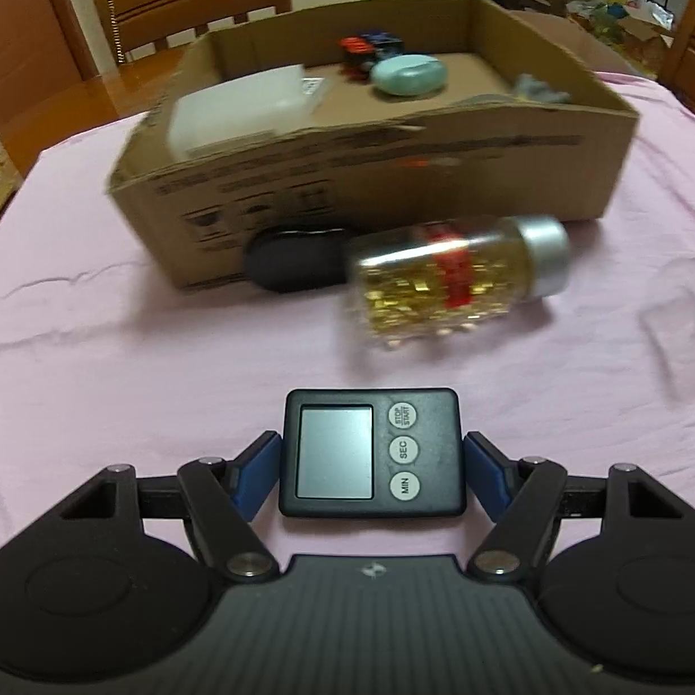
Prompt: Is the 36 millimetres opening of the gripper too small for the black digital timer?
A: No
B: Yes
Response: B

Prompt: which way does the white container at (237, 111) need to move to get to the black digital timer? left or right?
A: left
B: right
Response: B

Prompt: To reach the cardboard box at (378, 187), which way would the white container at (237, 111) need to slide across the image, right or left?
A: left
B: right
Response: B

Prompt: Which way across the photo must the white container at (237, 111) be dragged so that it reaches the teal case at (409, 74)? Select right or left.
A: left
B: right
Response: B

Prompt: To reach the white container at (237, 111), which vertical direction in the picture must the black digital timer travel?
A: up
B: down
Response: A

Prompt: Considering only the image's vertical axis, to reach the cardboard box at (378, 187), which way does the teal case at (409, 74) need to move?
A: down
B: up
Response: A

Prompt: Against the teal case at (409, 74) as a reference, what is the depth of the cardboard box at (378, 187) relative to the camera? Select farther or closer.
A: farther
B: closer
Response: B

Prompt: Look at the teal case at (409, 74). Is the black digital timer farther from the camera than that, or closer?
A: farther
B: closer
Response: B

